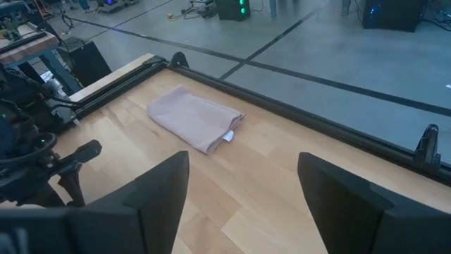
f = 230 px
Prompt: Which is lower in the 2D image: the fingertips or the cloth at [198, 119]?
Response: the fingertips

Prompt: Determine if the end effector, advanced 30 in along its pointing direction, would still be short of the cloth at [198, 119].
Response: no

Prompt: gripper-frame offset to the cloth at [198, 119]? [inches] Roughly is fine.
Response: left by 3 in, then down by 4 in, then forward by 15 in

